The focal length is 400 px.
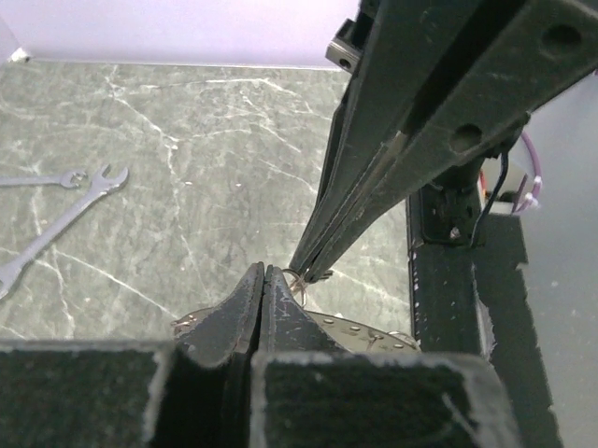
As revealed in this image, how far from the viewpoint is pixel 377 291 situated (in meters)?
0.432

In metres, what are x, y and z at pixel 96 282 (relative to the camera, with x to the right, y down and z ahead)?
(-0.228, 0.066, 0.444)

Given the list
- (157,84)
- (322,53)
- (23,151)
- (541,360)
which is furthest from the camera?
(322,53)

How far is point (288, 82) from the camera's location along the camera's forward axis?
0.647m

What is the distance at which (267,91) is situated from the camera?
0.635 meters

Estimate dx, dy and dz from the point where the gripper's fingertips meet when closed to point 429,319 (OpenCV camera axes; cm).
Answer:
(14.3, 7.8, 26.3)

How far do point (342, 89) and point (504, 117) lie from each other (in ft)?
1.829

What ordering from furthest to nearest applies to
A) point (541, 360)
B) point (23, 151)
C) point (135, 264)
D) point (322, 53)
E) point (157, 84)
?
point (322, 53), point (157, 84), point (23, 151), point (135, 264), point (541, 360)

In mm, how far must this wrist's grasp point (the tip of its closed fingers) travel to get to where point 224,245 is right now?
330

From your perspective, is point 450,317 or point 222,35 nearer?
point 450,317

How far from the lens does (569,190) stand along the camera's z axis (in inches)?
19.82

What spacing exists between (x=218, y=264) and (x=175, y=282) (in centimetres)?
5.1

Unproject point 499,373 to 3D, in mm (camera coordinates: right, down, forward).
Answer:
(186, 139, 378)

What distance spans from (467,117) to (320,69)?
0.596 metres

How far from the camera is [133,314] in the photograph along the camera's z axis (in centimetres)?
42.1

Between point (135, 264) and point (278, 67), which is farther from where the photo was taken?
point (278, 67)

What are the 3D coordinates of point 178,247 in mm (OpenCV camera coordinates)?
(-141, 28, 469)

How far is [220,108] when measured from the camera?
61.4 cm

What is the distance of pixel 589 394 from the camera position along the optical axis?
36.7 centimetres

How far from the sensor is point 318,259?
155 millimetres

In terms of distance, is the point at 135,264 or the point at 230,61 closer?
the point at 135,264

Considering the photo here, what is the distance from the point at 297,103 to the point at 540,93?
542 mm

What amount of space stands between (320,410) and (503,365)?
41.6cm

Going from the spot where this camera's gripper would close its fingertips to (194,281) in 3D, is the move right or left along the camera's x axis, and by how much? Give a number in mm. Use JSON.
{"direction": "left", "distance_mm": 104}

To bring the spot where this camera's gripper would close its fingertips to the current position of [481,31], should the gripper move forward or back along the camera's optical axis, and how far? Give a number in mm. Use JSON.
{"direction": "back", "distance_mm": 50}

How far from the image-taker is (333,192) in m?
0.140

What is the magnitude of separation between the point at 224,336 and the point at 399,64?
84mm
